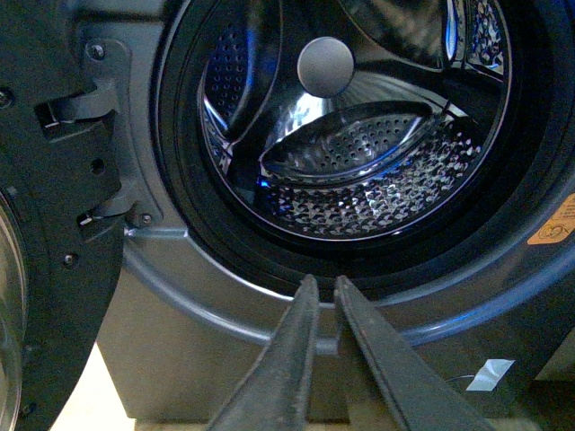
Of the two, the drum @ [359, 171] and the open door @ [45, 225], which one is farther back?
The drum
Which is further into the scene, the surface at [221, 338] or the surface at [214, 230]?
The surface at [221, 338]
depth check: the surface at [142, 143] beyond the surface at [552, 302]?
No
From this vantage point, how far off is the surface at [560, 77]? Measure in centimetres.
28.7 centimeters
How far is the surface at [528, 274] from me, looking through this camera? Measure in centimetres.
38.4 centimeters
